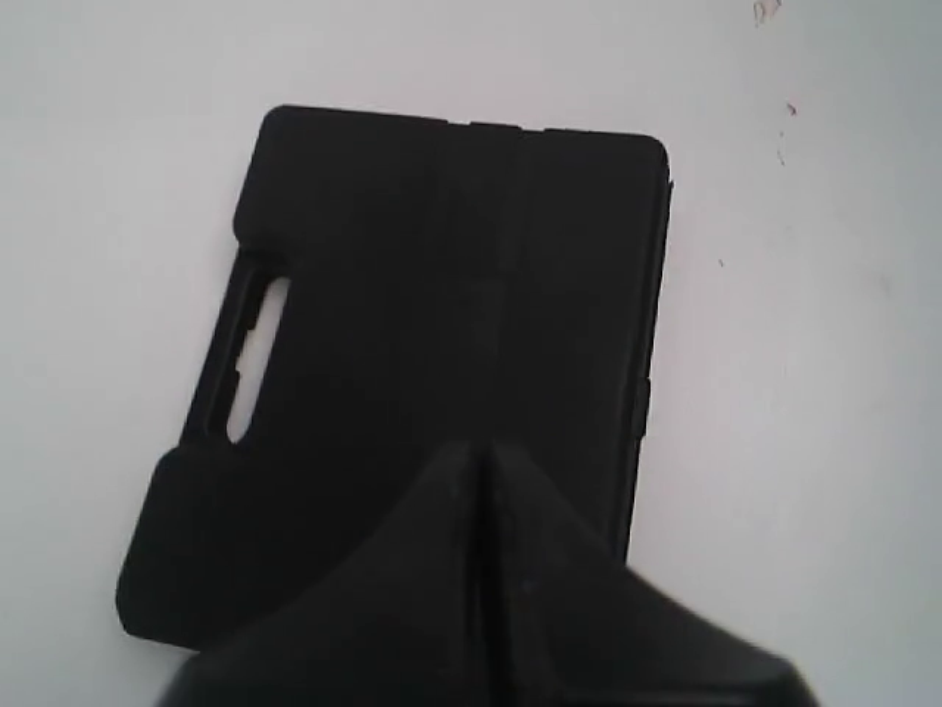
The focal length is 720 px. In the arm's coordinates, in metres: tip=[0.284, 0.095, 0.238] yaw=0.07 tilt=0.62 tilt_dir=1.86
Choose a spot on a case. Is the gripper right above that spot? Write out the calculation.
Case: pixel (440, 293)
Going straight down, the gripper lands at: (540, 516)
Offset right in the image ≈ -0.043 m
Offset up in the image ≈ 0.101 m
Image right, in the arm's axes = (cos(yaw), sin(yaw)) = (cos(0.07), sin(0.07)) = (0.998, 0.070)
Image up, in the arm's axes = (-sin(yaw), cos(yaw)) = (-0.070, 0.998)
Move = offset right × image right + offset up × image up = -0.043 × (0.998, 0.070) + 0.101 × (-0.070, 0.998) = (-0.050, 0.098) m
New position = tip + move = (0.284, 0.095) + (-0.050, 0.098) = (0.234, 0.193) m
Length of the move = √((-0.050)² + 0.098²) = 0.110 m
Lined up (within 0.02 m)? 0.110 ≥ 0.02, so no
